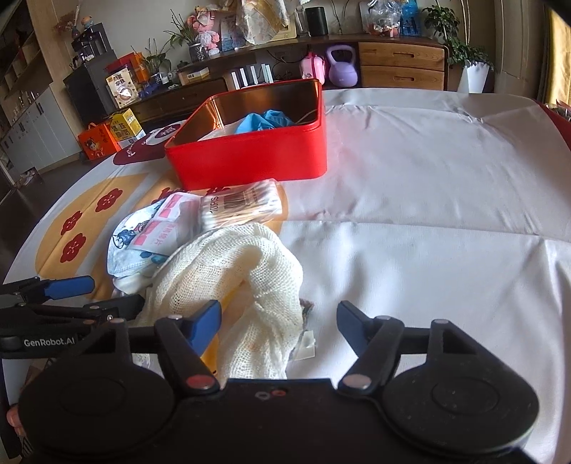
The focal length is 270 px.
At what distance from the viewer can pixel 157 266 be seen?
0.624 ft

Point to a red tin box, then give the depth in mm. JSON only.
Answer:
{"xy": [250, 157], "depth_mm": 260}

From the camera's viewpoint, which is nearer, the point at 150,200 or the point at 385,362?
the point at 385,362

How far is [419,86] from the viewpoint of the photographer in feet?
3.770

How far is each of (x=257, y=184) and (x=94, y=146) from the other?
8.005ft

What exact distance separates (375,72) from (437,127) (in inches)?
47.39

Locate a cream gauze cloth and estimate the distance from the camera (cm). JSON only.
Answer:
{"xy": [232, 263], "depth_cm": 15.7}

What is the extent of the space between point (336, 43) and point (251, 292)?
1555mm

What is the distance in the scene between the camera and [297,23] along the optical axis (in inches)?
49.12

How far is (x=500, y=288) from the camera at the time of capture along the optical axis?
146mm

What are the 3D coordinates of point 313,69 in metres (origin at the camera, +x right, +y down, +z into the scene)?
(0.193, -0.994, 1.277)

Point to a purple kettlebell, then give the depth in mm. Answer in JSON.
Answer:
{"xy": [342, 68], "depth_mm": 1225}

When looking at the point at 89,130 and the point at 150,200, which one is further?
the point at 89,130

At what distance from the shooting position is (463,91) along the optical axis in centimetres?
107.1

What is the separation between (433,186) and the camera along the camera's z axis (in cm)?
23.1

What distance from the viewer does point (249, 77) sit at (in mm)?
1517

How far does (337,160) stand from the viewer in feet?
0.937

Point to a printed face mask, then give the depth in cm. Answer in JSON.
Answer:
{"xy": [125, 250], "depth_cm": 20.2}

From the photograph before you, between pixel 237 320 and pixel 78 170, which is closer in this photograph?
pixel 237 320

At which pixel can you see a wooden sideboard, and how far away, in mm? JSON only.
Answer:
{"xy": [399, 68], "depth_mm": 1104}

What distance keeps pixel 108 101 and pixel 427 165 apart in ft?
7.894

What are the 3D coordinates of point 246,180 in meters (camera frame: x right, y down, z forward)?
(-0.037, -0.069, 0.285)
